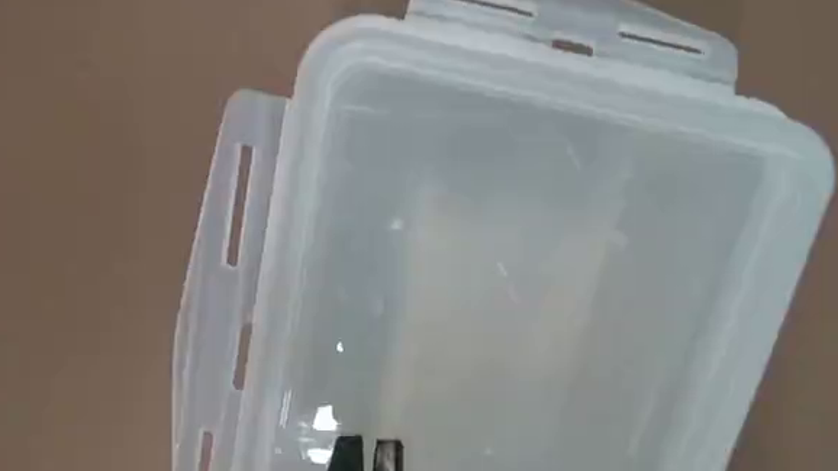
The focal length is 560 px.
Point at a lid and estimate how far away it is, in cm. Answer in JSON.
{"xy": [535, 247], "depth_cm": 28.1}
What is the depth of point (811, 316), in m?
0.286
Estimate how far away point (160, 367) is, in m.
0.306
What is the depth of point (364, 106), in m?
0.254
